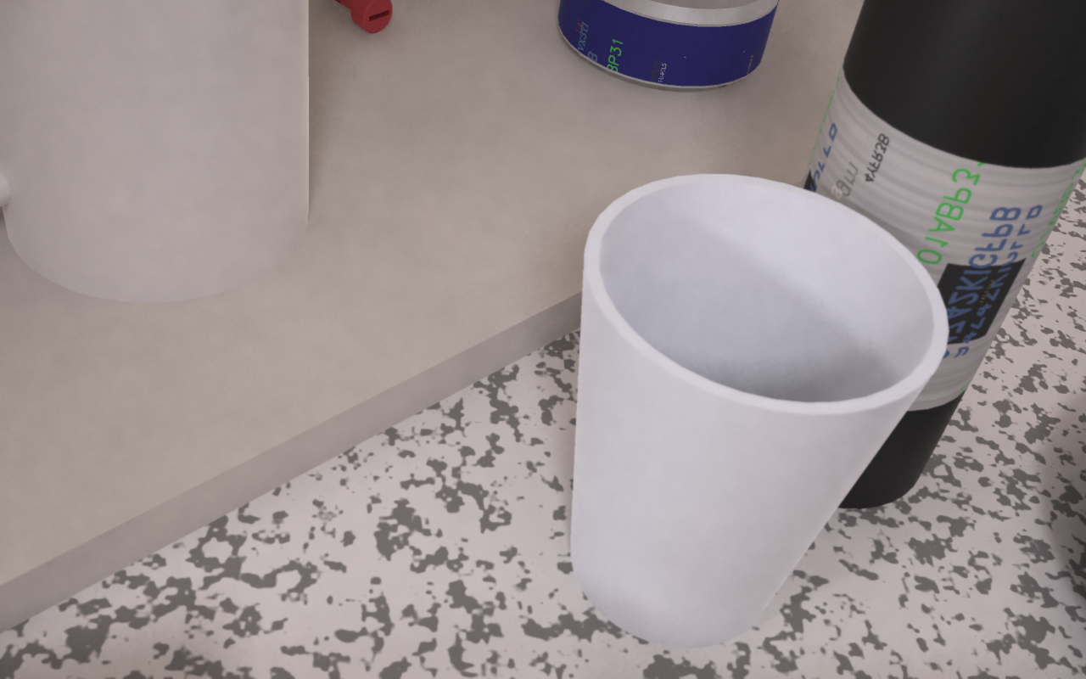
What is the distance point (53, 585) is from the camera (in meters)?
0.266

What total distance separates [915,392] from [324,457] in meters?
0.158

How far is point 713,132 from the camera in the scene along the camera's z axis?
1.420 ft

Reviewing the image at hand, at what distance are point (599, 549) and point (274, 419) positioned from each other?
0.091 m

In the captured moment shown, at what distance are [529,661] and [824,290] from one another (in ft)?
0.367

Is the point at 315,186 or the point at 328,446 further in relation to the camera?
the point at 315,186

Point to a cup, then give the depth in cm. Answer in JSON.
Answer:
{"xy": [706, 453], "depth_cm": 22.6}

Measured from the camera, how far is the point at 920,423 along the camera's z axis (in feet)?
1.000

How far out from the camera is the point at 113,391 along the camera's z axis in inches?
11.80

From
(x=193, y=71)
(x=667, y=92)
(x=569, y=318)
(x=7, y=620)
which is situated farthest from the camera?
(x=667, y=92)

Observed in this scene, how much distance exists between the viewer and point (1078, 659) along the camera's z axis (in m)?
0.298

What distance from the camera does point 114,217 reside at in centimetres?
30.5

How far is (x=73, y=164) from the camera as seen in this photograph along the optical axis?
0.966 ft

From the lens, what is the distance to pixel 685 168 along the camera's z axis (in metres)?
0.413

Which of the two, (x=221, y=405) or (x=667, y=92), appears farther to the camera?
(x=667, y=92)

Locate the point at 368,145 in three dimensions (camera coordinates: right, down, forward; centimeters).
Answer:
(-5.9, -6.6, 39.7)

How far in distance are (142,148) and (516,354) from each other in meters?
0.121

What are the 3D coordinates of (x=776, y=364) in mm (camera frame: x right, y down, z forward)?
(58, 6, 289)
